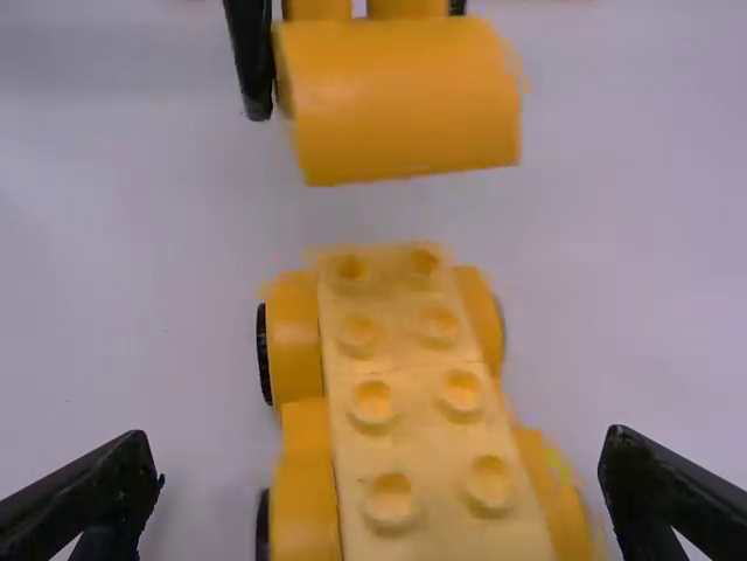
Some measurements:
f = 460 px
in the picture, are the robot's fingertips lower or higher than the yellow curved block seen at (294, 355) Lower.
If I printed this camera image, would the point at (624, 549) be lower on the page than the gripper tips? Yes.
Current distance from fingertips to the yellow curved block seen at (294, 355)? Roughly 1.1 inches.
